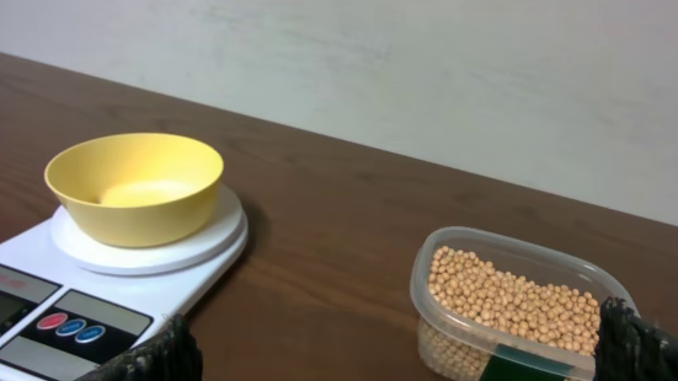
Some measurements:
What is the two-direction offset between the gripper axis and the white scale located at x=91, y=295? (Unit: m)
left by 0.204; down by 0.093
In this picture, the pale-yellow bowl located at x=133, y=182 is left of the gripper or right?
left
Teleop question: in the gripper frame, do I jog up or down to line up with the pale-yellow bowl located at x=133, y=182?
down
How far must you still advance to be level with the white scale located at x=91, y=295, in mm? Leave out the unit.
149
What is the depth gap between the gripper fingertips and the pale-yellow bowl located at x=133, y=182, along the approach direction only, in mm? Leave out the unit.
252
